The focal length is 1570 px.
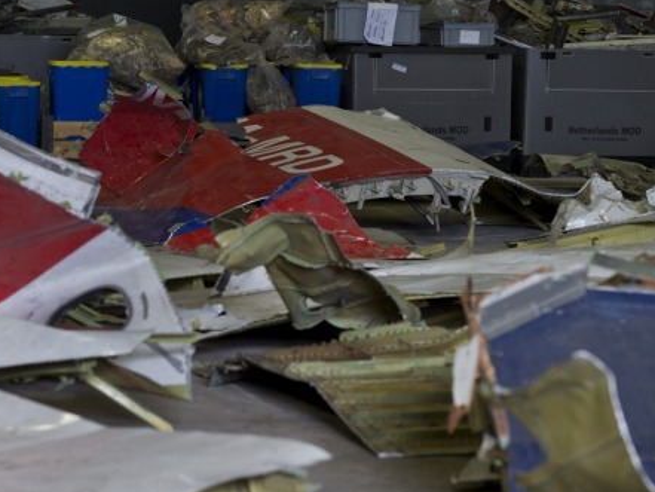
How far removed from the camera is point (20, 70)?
10900 millimetres

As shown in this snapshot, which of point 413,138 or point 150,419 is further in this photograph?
point 413,138

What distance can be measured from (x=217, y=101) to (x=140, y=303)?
6.84 metres

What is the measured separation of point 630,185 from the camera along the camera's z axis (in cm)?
943

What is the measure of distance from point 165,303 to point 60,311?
304 millimetres

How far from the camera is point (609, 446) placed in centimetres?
317

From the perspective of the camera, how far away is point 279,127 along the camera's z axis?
28.0 feet

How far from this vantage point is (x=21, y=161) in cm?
448

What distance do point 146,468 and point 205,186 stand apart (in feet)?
14.5

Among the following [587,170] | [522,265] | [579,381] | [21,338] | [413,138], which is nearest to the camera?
[579,381]

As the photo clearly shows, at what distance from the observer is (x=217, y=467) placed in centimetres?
309

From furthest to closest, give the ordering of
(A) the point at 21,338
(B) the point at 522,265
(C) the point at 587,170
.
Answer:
(C) the point at 587,170 → (B) the point at 522,265 → (A) the point at 21,338

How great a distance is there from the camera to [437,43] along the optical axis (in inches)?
456

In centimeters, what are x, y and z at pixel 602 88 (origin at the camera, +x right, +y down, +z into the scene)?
(205, -117, 1174)

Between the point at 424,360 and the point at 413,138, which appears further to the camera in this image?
the point at 413,138

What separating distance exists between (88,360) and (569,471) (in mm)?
1313

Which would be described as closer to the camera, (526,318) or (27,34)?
(526,318)

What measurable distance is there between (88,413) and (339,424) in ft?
2.33

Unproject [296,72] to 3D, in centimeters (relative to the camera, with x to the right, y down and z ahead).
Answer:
(-22, -123, 1108)

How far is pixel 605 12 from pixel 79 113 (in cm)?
469

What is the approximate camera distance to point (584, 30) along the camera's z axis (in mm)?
12408

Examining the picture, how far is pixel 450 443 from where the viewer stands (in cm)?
410

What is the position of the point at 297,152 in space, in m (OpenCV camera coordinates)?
(-0.15, -0.48, 7.98)
